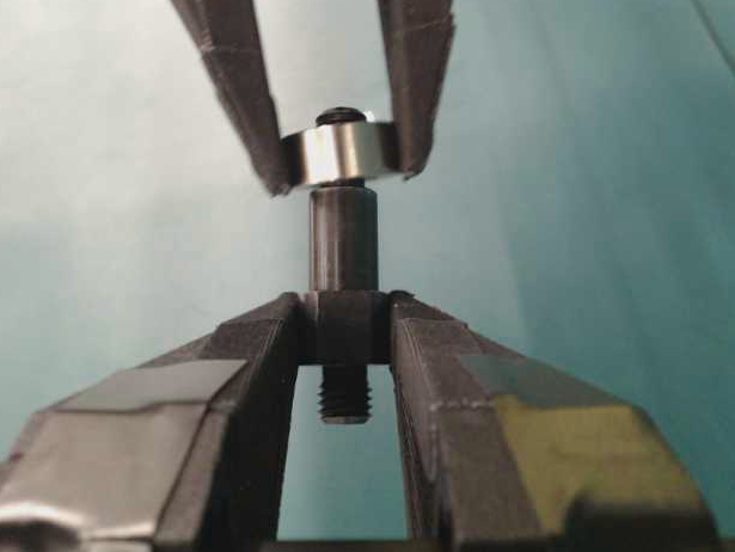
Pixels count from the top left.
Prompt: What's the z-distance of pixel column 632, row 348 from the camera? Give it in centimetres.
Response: About 25.9 centimetres from the camera.

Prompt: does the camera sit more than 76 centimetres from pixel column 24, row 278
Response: No

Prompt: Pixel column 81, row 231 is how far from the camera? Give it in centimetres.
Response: It's about 32.1 centimetres away.

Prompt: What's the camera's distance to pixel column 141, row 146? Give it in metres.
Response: 0.341 metres or so.

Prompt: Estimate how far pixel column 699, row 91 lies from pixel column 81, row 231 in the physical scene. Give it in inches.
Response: Around 10.1 inches, point to point.

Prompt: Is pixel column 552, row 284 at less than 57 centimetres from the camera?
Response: Yes

